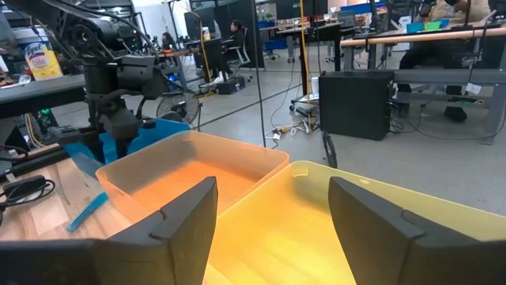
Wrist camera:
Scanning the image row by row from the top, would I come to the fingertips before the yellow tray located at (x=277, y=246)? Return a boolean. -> true
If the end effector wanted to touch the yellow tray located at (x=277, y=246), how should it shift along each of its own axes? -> right 20mm, then down 160mm, then forward 141mm
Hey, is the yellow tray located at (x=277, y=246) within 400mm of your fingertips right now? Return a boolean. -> true
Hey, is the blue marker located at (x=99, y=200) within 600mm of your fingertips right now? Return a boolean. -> true
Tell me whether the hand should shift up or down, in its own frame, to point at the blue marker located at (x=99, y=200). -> down
